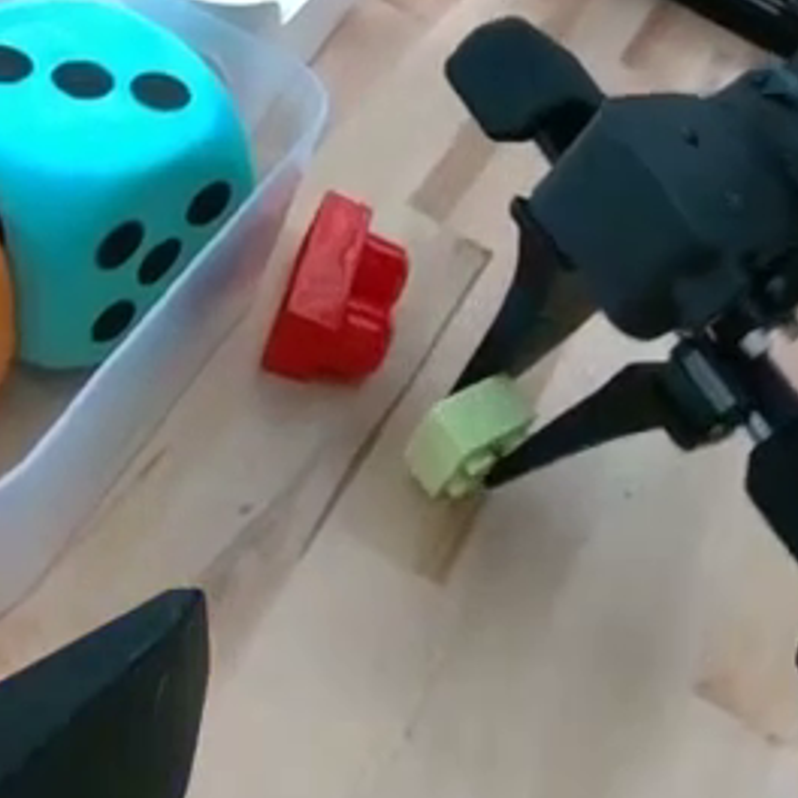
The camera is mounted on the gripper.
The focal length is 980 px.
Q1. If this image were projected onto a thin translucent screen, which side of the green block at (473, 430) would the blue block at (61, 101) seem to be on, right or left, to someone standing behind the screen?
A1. right

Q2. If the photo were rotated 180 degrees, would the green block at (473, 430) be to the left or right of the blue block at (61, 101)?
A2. left

